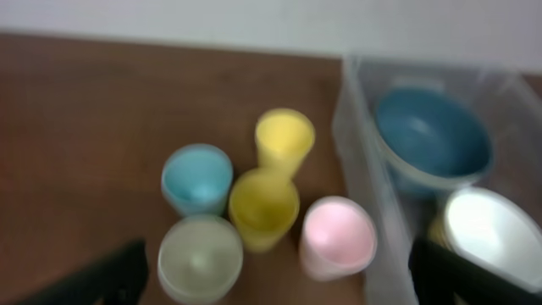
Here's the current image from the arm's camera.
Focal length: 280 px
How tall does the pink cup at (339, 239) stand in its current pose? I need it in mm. It stands 89 millimetres high.
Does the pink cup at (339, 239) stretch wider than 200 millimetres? nope
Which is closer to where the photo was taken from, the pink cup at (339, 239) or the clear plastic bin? The nearer one is the pink cup.
